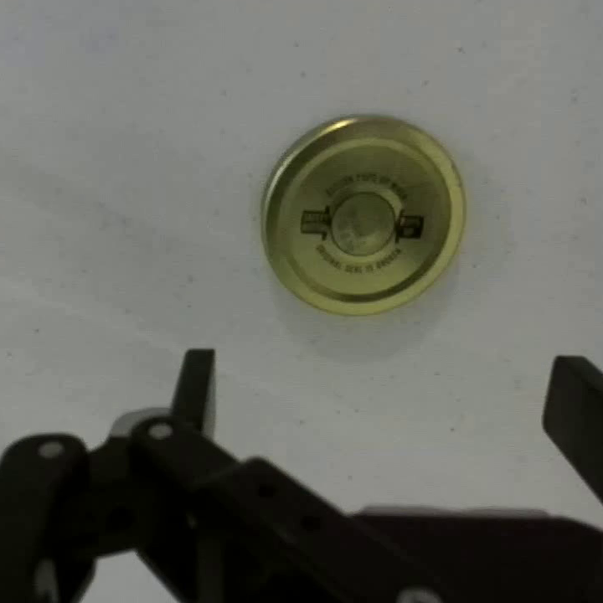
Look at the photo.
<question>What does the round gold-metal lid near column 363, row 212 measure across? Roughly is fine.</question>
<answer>7 centimeters</answer>
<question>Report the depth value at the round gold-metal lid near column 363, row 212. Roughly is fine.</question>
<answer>20 centimeters</answer>
